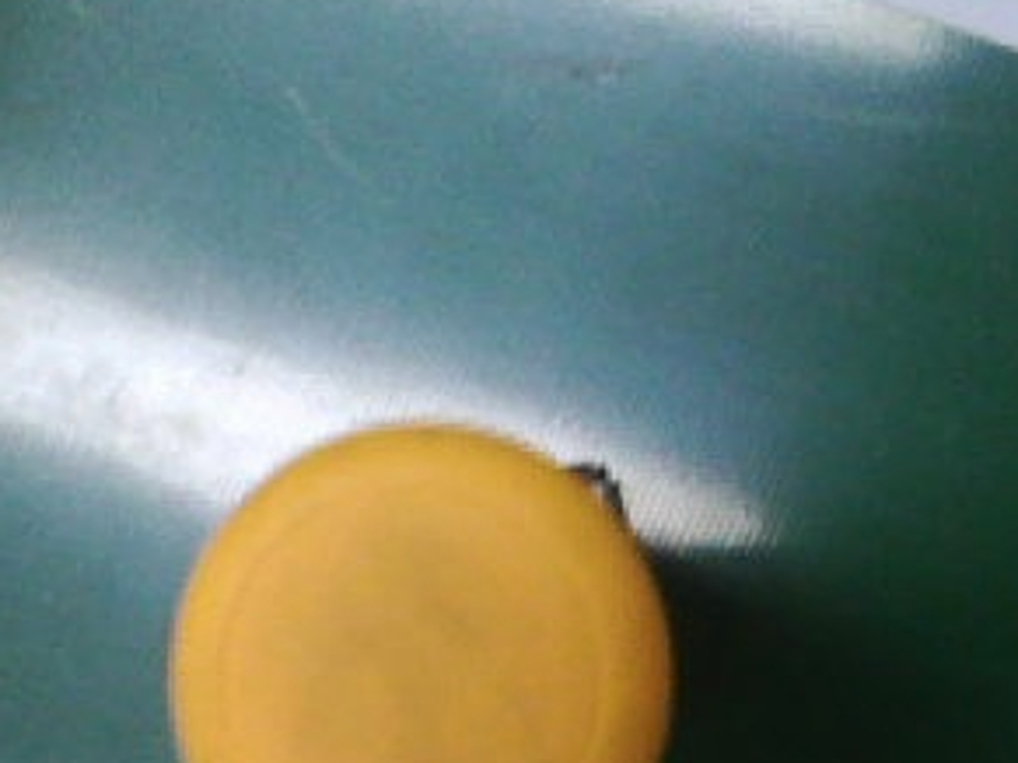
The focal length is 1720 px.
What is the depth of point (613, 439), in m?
0.197
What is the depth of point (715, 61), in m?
0.196
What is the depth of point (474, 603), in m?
0.122
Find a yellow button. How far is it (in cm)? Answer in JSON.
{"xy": [421, 656], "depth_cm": 12.2}
